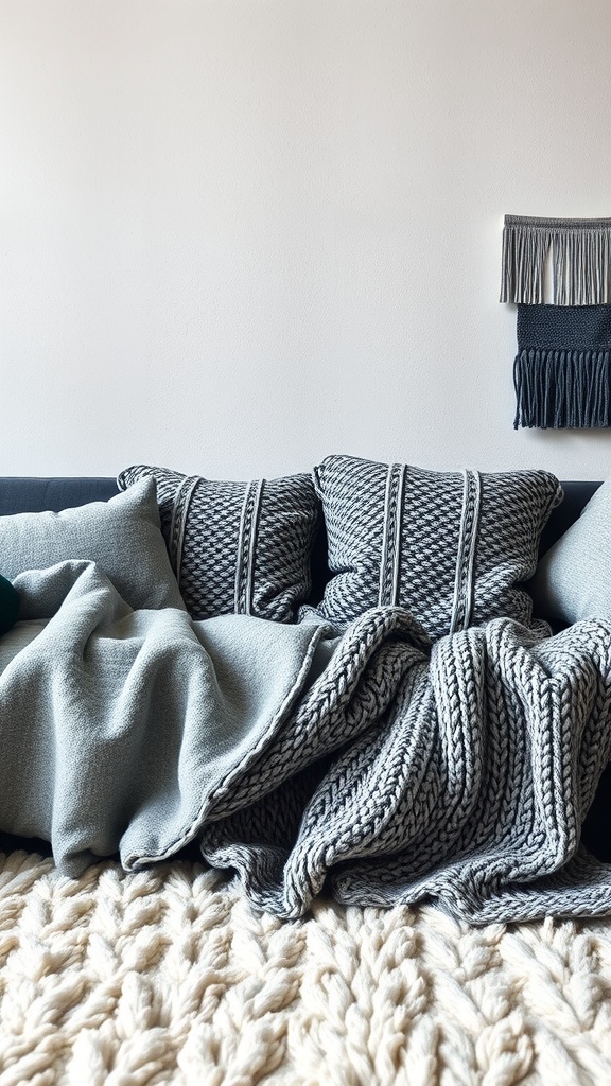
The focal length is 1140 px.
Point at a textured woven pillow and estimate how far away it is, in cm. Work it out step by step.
Location: (431, 541)
Endpoints: (329, 537), (537, 545)
Span in the image = √((537 - 329)² + (545 - 537)²) = 208 px
Actual span ≈ 43.0 cm
Depth = focal length · actual span / span in the image = 1140 · 43.0 / 208 = 235.7 cm
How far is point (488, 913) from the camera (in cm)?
161.1
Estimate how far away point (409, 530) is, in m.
2.34
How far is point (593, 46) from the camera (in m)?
2.78
